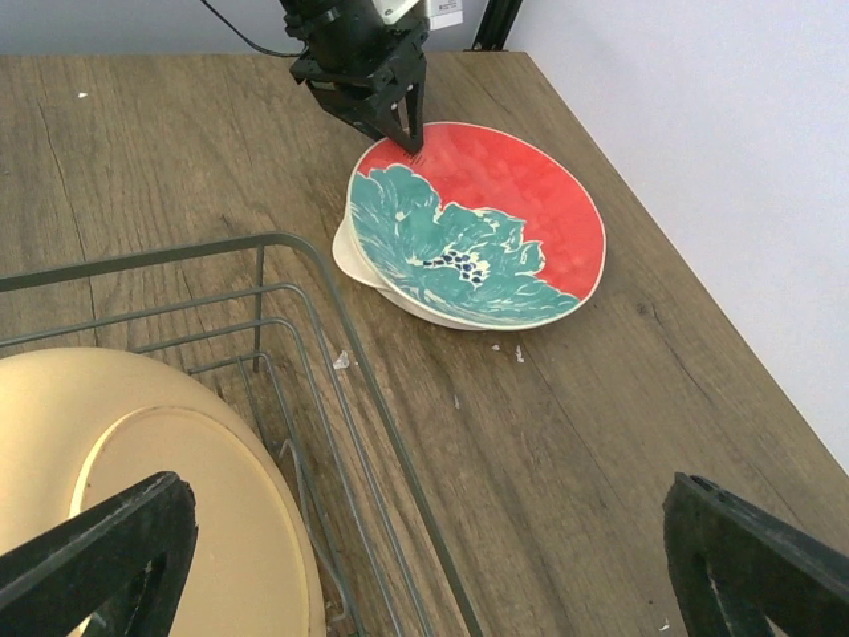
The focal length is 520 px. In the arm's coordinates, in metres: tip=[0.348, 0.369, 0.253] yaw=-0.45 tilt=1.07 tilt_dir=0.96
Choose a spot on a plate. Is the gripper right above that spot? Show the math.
Plate: at (475, 228)
Going straight down, the gripper lands at: (317, 605)
Offset right in the image ~ 0.097 m
Offset up in the image ~ 0.281 m
Image right, in the arm's axes = (cos(yaw), sin(yaw)) = (cos(-0.45), sin(-0.45)) = (0.900, -0.435)
Image up, in the arm's axes = (-sin(yaw), cos(yaw)) = (0.435, 0.900)
Move = offset right * image right + offset up * image up = 0.097 * (0.900, -0.435) + 0.281 * (0.435, 0.900) = (0.210, 0.211) m
Goal = tip + move = (0.348, 0.369) + (0.210, 0.211) = (0.558, 0.580) m
Distance to move = sqrt(0.210**2 + 0.211**2) = 0.298 m
Lined up (within 0.02 m)? 0.298 >= 0.02, so no
